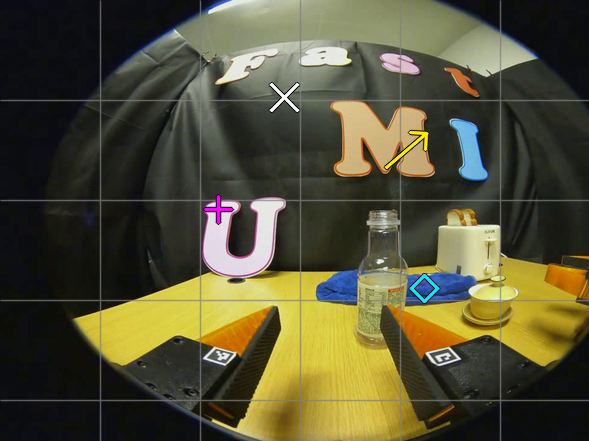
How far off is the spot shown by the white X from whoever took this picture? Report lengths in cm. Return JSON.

{"estimate_cm": 62.2}

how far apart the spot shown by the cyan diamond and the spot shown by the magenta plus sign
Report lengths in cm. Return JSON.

{"estimate_cm": 63.6}

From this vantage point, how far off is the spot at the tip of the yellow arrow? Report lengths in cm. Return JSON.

{"estimate_cm": 52.0}

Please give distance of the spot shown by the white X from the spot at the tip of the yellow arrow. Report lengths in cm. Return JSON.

{"estimate_cm": 55.3}

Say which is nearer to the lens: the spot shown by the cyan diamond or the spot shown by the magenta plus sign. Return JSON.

{"estimate": "spot shown by the cyan diamond"}

